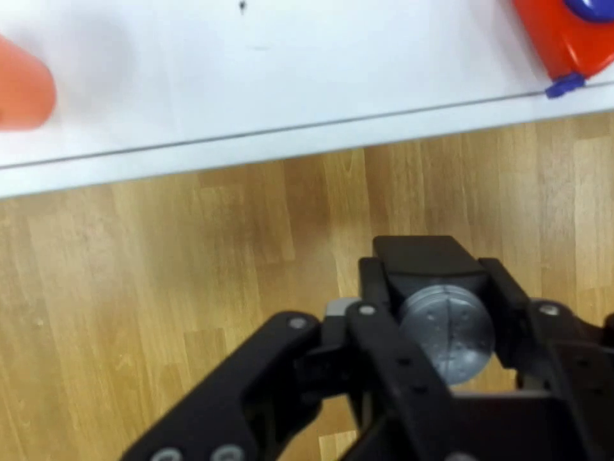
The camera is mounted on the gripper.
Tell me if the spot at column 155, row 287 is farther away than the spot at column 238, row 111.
yes

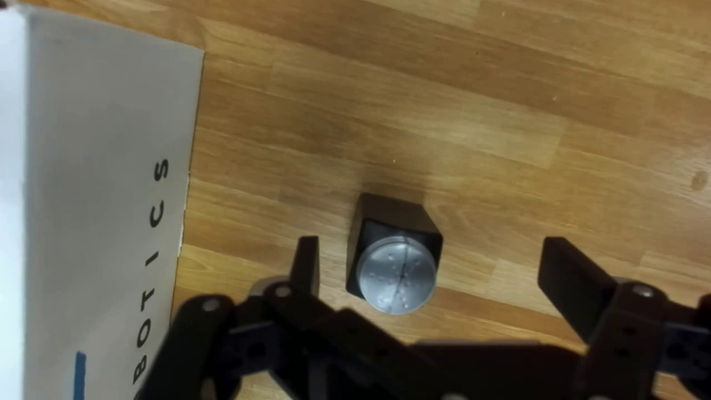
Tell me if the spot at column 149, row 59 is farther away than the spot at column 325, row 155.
no

